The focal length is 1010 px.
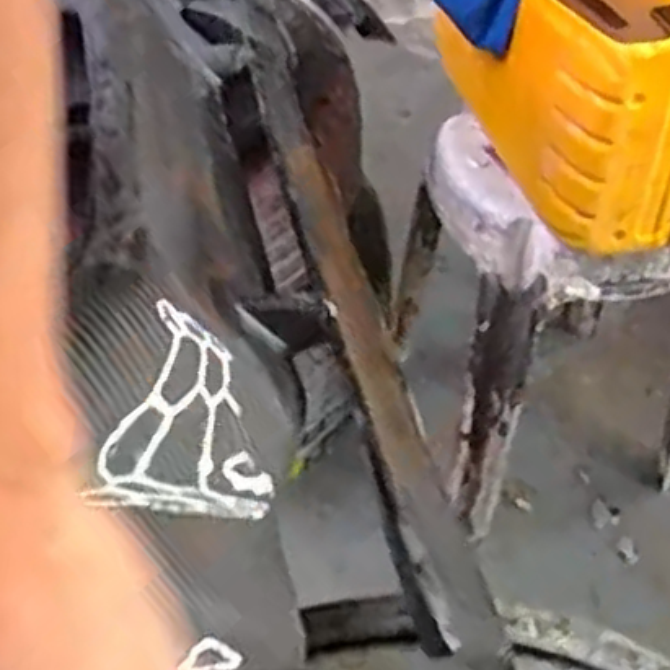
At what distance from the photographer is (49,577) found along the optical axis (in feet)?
1.30

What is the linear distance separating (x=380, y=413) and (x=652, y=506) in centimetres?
80.9

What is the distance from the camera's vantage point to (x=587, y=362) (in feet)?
5.00

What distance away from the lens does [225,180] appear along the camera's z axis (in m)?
0.76

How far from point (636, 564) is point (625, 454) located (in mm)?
151

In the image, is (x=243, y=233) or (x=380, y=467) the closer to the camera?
(x=380, y=467)

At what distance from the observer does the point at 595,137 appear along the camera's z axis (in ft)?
2.70

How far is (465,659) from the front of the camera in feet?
1.72

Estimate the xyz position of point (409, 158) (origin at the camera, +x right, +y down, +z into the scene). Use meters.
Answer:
(0.148, -0.348, 1.989)

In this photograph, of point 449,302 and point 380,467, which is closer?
point 380,467

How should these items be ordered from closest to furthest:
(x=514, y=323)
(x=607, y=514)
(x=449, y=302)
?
(x=514, y=323), (x=607, y=514), (x=449, y=302)

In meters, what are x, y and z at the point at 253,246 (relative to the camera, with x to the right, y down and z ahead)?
(-0.056, -0.063, 0.731)

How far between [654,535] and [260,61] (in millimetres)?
777

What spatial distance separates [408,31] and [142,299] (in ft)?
5.49

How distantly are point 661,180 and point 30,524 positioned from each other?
649mm

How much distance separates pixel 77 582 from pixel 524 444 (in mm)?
1004

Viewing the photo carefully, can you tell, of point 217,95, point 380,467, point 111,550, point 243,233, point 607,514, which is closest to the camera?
point 111,550

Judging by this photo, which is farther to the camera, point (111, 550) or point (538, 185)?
point (538, 185)

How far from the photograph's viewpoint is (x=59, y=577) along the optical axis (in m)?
0.40

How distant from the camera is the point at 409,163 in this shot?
1.98m

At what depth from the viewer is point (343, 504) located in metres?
1.30

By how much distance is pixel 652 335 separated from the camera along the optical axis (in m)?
1.44

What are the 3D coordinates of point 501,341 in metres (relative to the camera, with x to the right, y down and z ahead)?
(0.174, 0.006, 1.061)
